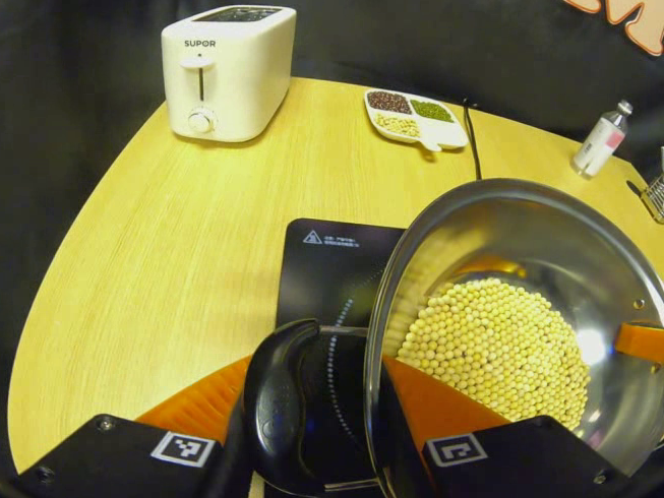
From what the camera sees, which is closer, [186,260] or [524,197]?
[524,197]

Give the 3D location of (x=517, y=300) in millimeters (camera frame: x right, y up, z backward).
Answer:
(128, -43, -198)

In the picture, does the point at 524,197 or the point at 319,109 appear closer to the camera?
the point at 524,197

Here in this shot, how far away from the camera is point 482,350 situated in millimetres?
172

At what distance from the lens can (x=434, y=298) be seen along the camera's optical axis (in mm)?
189

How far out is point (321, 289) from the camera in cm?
21.6

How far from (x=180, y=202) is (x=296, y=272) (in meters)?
0.161

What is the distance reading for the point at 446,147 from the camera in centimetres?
41.9

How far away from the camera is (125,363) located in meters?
0.192

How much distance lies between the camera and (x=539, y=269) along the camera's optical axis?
20.7cm

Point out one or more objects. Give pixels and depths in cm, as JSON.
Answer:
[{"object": "wooden bench", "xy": [161, 255], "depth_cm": 25.6}, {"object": "white toaster", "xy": [228, 71], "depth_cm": 27.1}]

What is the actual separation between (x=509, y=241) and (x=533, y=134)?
0.483 metres

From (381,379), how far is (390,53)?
58.7 cm

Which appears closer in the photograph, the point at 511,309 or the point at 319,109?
the point at 511,309

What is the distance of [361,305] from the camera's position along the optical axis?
21.2cm

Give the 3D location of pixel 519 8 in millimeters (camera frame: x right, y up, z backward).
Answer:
(335, 459, -339)

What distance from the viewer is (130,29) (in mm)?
322

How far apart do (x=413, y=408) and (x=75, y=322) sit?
0.258 metres
